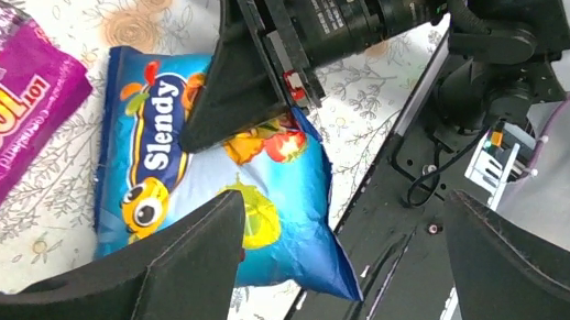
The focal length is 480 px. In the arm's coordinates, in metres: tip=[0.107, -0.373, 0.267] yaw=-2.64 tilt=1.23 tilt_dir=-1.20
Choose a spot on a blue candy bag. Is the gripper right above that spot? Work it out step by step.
Blue candy bag: at (157, 181)
Spot straight below the gripper: (255, 243)
Gap right in the image ~ -0.061 m
Gap up in the image ~ 0.039 m
Image right, in the arm's axes = (cos(yaw), sin(yaw)) = (cos(-2.64), sin(-2.64)) = (-0.877, -0.481)
Image up, in the arm's axes = (-sin(yaw), cos(yaw)) = (0.481, -0.877)
Move = gap right * image right + gap up * image up = -0.061 * (-0.877, -0.481) + 0.039 * (0.481, -0.877) = (0.072, -0.005) m
New position = tip + move = (0.107, -0.373) + (0.072, -0.005) = (0.179, -0.378) m
Distance to move = sqrt(0.072**2 + (-0.005)**2) = 0.072 m
Lined up (within 0.02 m)? 0.072 >= 0.02, so no
